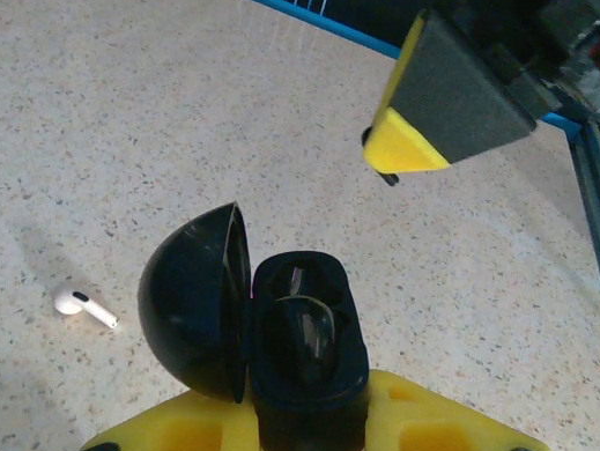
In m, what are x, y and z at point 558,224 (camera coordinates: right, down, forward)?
(0.220, 0.000, 0.376)

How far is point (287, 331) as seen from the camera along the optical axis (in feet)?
0.236

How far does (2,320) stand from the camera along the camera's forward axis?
8.07 inches

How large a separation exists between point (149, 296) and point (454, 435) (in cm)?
5.1

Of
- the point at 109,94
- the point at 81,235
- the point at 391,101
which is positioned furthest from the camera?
the point at 109,94

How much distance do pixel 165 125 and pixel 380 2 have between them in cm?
35.9

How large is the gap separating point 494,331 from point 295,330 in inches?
9.58

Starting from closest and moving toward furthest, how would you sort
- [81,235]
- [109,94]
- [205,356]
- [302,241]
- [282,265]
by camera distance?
[205,356]
[282,265]
[81,235]
[302,241]
[109,94]

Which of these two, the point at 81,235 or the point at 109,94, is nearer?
the point at 81,235

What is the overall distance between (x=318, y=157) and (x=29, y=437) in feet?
0.839

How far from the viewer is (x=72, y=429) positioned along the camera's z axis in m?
0.182

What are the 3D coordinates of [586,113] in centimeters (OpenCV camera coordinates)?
(35.7, -13.9, 55.2)

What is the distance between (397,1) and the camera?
0.548 meters

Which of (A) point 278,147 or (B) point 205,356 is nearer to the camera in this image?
(B) point 205,356

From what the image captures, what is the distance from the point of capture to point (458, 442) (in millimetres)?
65

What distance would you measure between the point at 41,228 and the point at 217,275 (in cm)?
21.5

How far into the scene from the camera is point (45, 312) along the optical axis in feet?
0.697

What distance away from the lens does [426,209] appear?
34.3 cm

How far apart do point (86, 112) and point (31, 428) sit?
0.219m

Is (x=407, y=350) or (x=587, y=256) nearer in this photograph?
(x=407, y=350)

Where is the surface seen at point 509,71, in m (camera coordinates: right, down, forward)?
(0.075, -0.055, 0.160)

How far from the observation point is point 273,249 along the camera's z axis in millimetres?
276

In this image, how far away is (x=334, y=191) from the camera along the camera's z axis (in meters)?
0.331
